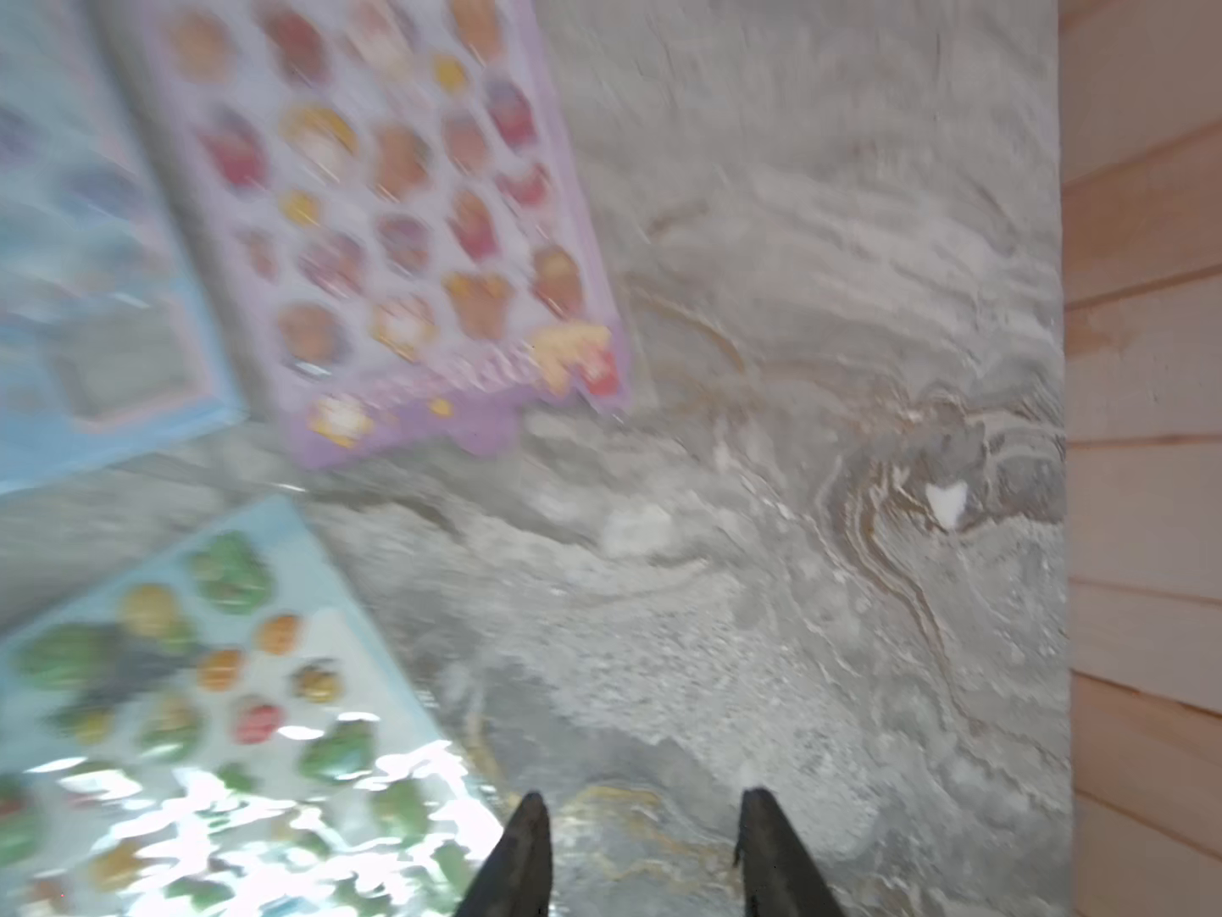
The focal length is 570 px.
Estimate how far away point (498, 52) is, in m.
0.160
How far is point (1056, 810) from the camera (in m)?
0.260
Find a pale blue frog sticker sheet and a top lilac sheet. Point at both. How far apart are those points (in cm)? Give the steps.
Pale blue frog sticker sheet: at (49, 365), depth ≈ 13.0 cm
Top lilac sheet: at (365, 121), depth ≈ 15.0 cm
Gap across the image ≈ 9.0 cm
Depth gap = 15.0 - 13.0 = 2.0 cm
Straight-line distance = sqrt(gap across the image^2 + depth gap^2) = sqrt(9.0^2 + 2.0^2) = 9.2 cm
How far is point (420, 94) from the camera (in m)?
0.154
